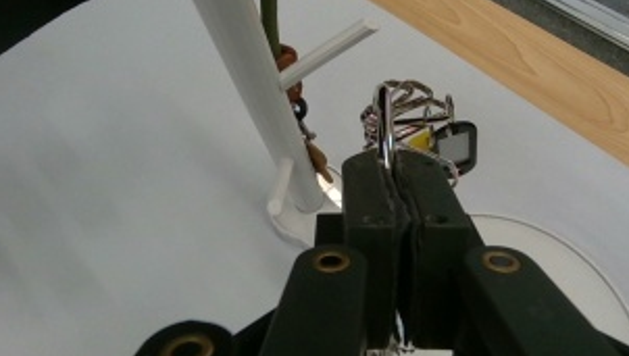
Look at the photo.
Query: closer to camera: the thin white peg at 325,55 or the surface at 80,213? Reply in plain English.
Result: The thin white peg at 325,55 is nearer.
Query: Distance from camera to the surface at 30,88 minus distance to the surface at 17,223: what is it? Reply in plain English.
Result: The surface at 30,88 is farther by 64 millimetres.
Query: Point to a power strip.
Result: No power strip in view, so I can't say.
